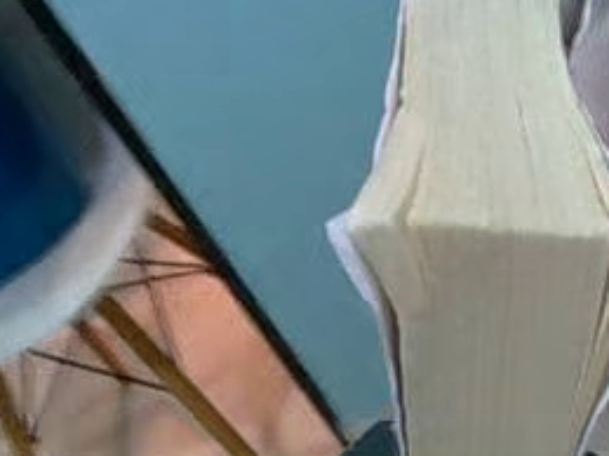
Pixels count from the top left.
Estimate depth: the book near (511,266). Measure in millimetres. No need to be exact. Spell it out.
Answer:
seventy millimetres
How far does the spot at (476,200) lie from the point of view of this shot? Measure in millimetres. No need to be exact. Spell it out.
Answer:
seventy-two millimetres
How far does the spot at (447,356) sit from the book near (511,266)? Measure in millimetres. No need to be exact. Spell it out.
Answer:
nine millimetres
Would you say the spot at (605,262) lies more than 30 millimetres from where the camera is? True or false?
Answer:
true
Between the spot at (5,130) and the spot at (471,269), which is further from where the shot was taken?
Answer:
the spot at (5,130)
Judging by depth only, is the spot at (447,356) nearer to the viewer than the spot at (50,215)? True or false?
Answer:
true
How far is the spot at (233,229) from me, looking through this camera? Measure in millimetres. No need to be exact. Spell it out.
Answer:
nine hundred sixty-five millimetres
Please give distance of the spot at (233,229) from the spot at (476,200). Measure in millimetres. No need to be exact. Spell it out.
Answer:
eight hundred ninety-seven millimetres
